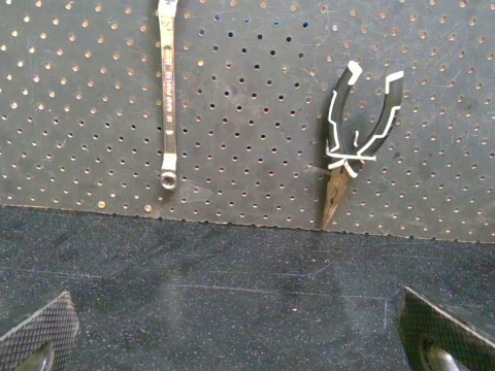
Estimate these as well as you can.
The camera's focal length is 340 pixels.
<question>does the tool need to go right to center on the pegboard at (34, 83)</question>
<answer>No</answer>
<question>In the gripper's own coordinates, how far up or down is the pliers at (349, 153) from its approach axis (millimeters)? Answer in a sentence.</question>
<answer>The TCP, moving up or down in the gripper frame to center on the pliers at (349, 153), needs to go 44 mm down.</answer>
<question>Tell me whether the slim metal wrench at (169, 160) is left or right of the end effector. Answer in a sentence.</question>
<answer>To center on the slim metal wrench at (169, 160), the arm must translate left.</answer>
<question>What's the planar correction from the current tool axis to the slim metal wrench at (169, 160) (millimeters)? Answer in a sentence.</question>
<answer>The in-plane displacement from the gripper axis to the slim metal wrench at (169, 160) amounts to 74 mm left and 52 mm down.</answer>
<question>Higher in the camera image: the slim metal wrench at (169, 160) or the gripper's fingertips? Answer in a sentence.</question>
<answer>In the camera image, the slim metal wrench at (169, 160) appears higher than the gripper's fingertips.</answer>
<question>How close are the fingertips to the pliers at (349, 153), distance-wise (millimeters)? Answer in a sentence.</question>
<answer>Right now, the pliers at (349, 153) is 271 mm from the gripper tips.</answer>
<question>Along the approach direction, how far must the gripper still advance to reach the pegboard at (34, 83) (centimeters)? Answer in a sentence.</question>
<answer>Depth-wise, along the approach, the pegboard at (34, 83) lies in front of the fingers by 24.5 cm.</answer>
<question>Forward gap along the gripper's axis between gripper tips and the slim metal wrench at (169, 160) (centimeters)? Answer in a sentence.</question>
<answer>For the fingertips to be even with the slim metal wrench at (169, 160), the arm must advance 23.6 cm.</answer>
